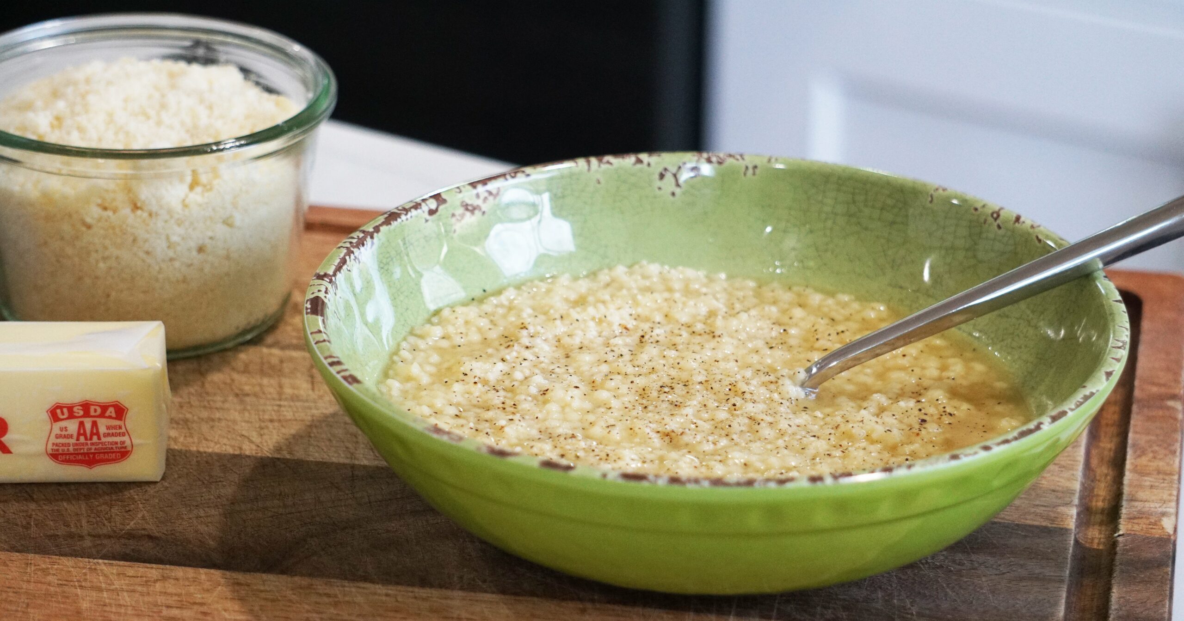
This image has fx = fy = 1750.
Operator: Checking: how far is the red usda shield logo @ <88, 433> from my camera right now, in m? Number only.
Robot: 0.449
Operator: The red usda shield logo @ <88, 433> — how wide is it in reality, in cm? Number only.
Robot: 2.1
